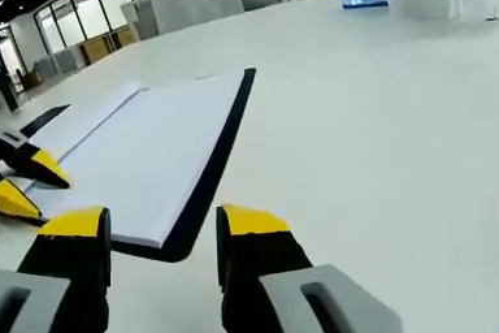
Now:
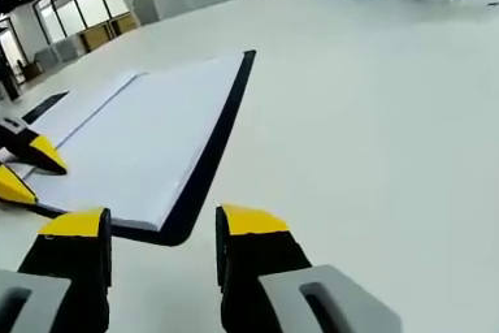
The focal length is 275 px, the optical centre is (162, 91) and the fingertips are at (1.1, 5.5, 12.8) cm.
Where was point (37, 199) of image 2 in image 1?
[40, 213]
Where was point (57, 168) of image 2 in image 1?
[60, 182]
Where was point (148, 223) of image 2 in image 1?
[150, 239]
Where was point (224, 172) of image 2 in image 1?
[225, 187]
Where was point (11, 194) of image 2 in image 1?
[13, 208]
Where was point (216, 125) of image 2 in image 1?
[217, 142]
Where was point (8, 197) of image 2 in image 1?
[10, 211]
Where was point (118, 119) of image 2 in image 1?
[119, 134]
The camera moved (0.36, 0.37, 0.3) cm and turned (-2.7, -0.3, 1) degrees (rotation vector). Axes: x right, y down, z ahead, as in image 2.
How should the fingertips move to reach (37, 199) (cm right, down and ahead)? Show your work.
Match in image 1: (40, 213)
Lens distortion: too large to triangulate
Estimated depth ~ 21.2 cm
Right of the camera ~ -11.2 cm
Down from the camera ~ 9.7 cm
From the fingertips = (right, down, depth) - fingertips = (-11.2, 9.7, 21.2) - (1.1, 5.5, 12.8) = (-12.3, 4.2, 8.4) cm
Between the fingers? no
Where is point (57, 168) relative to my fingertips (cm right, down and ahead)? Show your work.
Match in image 1: (60, 182)
Lens distortion: too large to triangulate
Estimated depth ~ 24.9 cm
Right of the camera ~ -10.3 cm
Down from the camera ~ 7.6 cm
From the fingertips = (right, down, depth) - fingertips = (-10.3, 7.6, 24.9) - (1.1, 5.5, 12.8) = (-11.4, 2.1, 12.1) cm
Between the fingers? no
